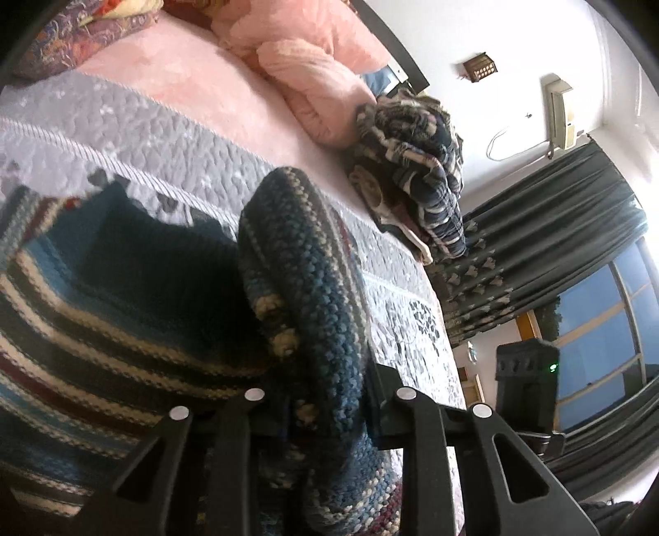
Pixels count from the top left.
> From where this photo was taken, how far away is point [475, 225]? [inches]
88.8 in.
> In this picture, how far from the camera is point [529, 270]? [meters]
1.800 m.
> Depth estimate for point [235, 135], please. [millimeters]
335 mm.
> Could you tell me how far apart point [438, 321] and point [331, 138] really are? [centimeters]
60.0 cm.
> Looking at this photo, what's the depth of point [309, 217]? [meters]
0.101 m.
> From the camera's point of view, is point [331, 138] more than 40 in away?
No.
